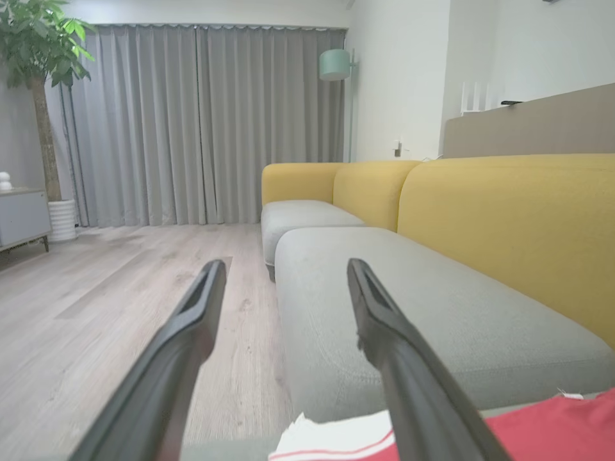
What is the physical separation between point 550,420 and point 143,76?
383.6 centimetres

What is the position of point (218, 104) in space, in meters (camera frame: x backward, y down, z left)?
(-3.298, -1.333, 0.939)

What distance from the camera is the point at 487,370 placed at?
1.634ft

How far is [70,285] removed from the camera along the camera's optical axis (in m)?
1.616

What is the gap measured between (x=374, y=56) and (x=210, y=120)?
68.12 inches

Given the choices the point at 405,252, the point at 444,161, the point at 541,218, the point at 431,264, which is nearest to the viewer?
the point at 541,218

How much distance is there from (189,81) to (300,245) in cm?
284.5

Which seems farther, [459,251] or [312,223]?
[312,223]

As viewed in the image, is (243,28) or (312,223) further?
(243,28)

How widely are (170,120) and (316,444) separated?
11.622 feet

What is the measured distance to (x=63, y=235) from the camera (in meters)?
2.545

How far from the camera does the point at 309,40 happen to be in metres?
3.371

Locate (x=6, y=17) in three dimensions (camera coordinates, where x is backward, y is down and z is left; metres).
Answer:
(-2.134, -1.623, 2.269)

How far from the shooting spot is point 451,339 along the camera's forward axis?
0.543 metres

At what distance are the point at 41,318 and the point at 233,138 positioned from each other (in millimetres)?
2573

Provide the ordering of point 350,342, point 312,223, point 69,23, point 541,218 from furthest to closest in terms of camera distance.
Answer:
point 69,23
point 312,223
point 541,218
point 350,342

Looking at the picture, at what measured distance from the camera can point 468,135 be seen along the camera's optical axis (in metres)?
1.559

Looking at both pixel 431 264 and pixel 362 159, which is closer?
pixel 431 264

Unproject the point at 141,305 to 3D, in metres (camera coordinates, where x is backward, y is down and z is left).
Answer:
(-1.418, 0.356, 0.788)

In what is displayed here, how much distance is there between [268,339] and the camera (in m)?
1.164

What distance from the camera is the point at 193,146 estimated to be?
130.65 inches

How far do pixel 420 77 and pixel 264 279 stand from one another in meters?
1.523

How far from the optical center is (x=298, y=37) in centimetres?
334.5
